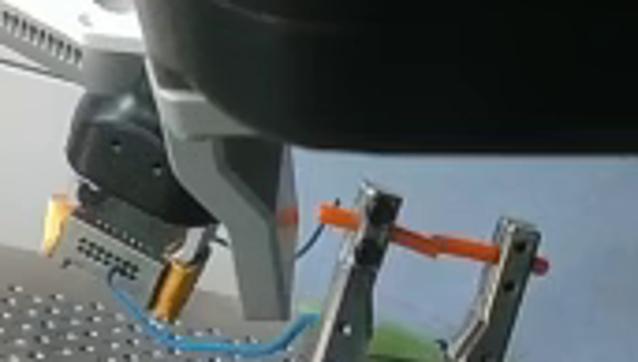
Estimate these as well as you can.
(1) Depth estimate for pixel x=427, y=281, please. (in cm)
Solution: 75.8 centimeters from the camera.
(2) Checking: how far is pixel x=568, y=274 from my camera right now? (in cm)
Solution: Its depth is about 83.6 centimeters.
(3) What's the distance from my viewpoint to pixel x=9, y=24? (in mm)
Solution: Somewhere near 349 millimeters.
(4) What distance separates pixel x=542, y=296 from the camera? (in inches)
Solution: The depth is 31.7 inches.
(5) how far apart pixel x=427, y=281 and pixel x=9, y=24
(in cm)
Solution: The distance is about 45.5 centimeters.
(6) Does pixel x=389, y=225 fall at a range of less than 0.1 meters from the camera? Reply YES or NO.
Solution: NO
